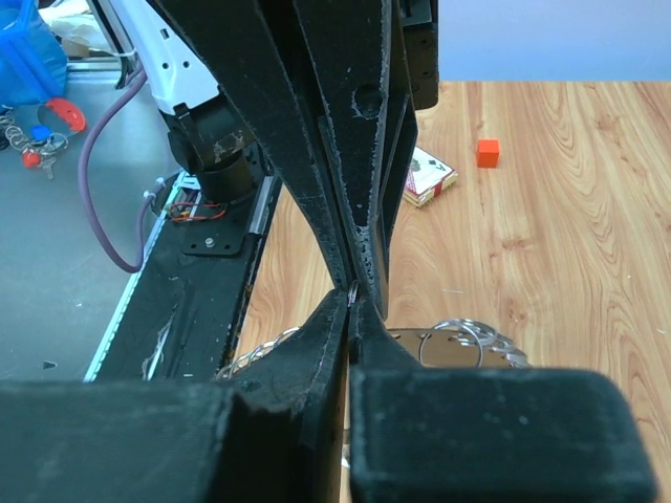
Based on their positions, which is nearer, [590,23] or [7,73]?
[590,23]

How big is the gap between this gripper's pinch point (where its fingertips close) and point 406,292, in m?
0.327

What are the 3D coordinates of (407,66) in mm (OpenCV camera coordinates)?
(22, -58, 138)

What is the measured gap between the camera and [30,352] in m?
0.475

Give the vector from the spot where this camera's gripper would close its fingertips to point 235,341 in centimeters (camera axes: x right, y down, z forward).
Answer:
(-10.6, 7.4, 31.5)

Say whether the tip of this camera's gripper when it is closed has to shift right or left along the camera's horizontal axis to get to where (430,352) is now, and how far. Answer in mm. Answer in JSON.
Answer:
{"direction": "right", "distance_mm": 85}

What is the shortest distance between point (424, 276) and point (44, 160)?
561 mm

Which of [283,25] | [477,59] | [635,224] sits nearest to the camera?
[283,25]

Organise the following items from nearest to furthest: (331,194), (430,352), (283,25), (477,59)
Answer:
(283,25)
(331,194)
(430,352)
(477,59)

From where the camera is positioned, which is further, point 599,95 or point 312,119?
point 599,95

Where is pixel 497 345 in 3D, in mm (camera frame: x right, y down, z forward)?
(155, 90, 420)

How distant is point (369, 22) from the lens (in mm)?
98

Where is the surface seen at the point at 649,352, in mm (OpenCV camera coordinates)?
(293, 95, 397)

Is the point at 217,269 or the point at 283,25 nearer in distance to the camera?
the point at 283,25

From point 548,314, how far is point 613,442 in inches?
17.73

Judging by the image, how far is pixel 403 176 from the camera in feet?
0.553

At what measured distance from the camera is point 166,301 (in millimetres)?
492

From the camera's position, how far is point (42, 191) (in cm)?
62.7

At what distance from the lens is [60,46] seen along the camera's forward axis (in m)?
0.799

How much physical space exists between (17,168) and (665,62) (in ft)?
3.233

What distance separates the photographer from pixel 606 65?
26.87 inches

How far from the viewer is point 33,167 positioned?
66.0cm

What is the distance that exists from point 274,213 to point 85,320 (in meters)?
0.233

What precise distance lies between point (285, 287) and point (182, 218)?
0.167m

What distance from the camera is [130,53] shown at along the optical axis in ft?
2.580

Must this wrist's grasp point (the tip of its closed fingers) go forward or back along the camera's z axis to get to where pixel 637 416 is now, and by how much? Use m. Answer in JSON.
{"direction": "forward", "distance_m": 0.216}

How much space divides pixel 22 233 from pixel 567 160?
69.3 cm
